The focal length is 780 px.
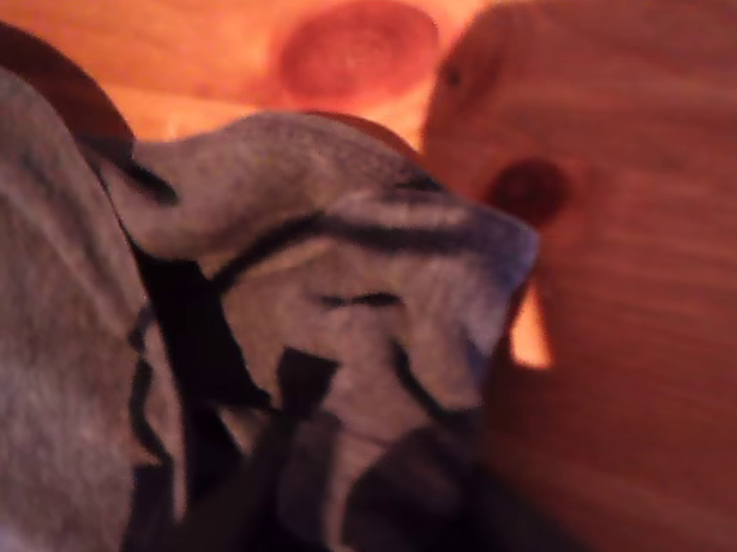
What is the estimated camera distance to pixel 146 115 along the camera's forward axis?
0.173 metres

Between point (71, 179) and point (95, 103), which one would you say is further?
point (95, 103)

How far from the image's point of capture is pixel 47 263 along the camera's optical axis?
0.500 ft

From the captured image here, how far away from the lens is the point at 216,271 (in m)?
0.142

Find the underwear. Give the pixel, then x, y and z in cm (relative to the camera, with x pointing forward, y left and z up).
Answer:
[340, 275], at (12.6, 0.5, 0.0)

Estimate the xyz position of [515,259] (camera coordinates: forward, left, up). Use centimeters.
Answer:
(11.8, -2.2, 0.2)

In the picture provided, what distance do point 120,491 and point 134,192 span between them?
0.195 feet

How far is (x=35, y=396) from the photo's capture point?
0.156 m

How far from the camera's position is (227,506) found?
0.105 m

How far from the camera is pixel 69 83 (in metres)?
0.185

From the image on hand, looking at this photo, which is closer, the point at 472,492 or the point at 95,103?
the point at 472,492

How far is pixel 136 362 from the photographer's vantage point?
14.9cm

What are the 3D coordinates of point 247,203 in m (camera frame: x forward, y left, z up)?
(0.134, 0.021, 0.013)

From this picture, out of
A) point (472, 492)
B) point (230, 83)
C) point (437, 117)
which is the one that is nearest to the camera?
point (472, 492)

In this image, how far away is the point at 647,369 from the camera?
12.0 centimetres

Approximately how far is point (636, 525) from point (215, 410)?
0.075 metres

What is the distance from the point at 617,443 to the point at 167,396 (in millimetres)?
80

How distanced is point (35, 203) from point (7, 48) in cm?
6.7
